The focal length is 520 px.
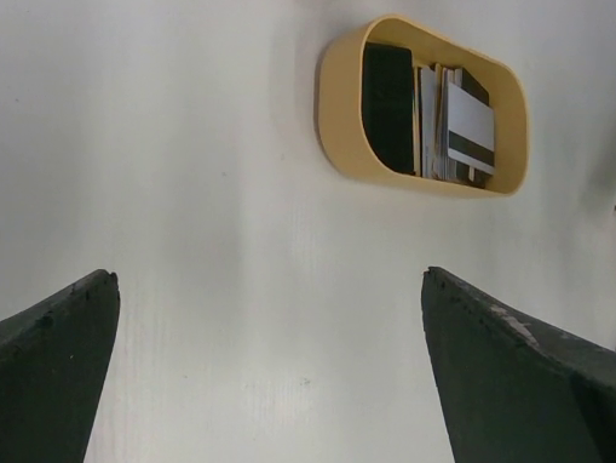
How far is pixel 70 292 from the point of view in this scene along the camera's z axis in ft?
0.380

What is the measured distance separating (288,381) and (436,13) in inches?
11.95

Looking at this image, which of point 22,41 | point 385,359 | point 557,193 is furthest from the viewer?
point 557,193

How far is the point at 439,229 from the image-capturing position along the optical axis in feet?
1.362

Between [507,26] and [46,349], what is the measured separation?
1.637ft

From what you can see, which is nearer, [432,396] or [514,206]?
[432,396]

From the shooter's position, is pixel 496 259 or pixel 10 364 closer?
pixel 10 364

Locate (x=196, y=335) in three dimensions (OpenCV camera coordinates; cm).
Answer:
(-6.0, 5.5, 27.8)

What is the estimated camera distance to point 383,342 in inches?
14.62

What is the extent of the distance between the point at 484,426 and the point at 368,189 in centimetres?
26.6

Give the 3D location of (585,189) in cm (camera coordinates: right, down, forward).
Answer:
(29.7, -4.5, 57.9)

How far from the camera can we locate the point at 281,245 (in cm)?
31.5

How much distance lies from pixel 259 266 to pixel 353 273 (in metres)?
0.077

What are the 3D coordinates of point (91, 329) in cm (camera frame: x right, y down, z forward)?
(-5.1, 2.3, 12.1)

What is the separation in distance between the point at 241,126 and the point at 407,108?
122 mm

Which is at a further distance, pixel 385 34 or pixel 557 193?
pixel 557 193

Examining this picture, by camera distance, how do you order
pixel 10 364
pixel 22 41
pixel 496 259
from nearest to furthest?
1. pixel 10 364
2. pixel 22 41
3. pixel 496 259

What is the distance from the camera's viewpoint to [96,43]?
0.800 feet

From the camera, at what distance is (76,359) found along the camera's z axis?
11.3cm

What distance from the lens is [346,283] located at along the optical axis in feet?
1.148

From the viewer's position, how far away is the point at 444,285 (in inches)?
5.07

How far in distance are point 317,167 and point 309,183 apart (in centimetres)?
1.2

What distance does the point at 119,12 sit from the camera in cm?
25.1
